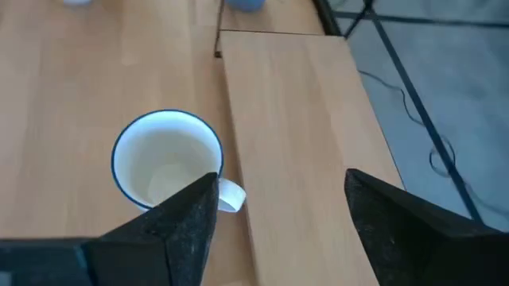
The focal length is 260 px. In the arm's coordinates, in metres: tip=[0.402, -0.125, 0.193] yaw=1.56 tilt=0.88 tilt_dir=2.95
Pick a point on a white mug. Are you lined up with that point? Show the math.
White mug: pixel (172, 132)
Where the gripper would land if lowered vertically: (224, 247)
Gap right in the image ≈ -0.061 m
Gap up in the image ≈ 0.080 m
Image right, in the arm's axes = (cos(yaw), sin(yaw)) = (cos(1.56), sin(1.56)) = (0.011, 1.000)
Image up, in the arm's axes = (-sin(yaw), cos(yaw)) = (-1.000, 0.011)
Move = gap right * image right + gap up * image up = -0.061 * (0.011, 1.000) + 0.080 * (-1.000, 0.011) = (-0.081, -0.060) m
Goal = tip + move = (0.402, -0.125) + (-0.081, -0.060) = (0.321, -0.185) m
Distance to move = sqrt((-0.081)^2 + (-0.060)^2) = 0.101 m
Lined up (within 0.02 m)? 0.101 >= 0.02, so no
